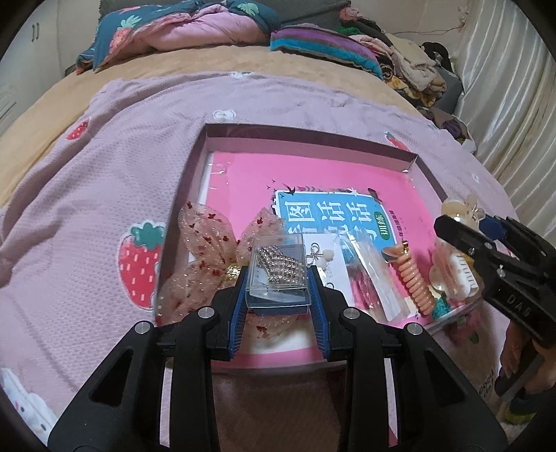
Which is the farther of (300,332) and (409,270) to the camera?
(409,270)

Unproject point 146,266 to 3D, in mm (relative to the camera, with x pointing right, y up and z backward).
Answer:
(-102, -35, -141)

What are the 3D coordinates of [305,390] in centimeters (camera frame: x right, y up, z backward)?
(1.9, -11.4, -11.0)

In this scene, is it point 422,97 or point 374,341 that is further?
point 422,97

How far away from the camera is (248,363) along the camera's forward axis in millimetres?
115

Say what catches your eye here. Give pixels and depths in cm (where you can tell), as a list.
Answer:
- shallow pink tray [313,143]: 24.3 cm
- clear plastic box [278,278]
- blue-labelled pink booklet [334,216]: 20.1 cm
- peach spiral hair tie [414,278]
- lilac strawberry-print blanket [104,174]: 17.1 cm

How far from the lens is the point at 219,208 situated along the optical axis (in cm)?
18.8

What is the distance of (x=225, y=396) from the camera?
0.101m

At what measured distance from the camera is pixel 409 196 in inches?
9.95

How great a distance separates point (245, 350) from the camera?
120 millimetres

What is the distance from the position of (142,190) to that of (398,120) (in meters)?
0.538

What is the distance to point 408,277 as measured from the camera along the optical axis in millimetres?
162

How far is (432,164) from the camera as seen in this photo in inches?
12.67

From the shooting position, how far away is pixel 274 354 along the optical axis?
0.402 feet

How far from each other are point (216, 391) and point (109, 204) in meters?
0.183

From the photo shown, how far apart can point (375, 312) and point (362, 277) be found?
0.030 meters

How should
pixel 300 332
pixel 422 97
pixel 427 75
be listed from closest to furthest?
pixel 300 332 → pixel 427 75 → pixel 422 97

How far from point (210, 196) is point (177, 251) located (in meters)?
0.080
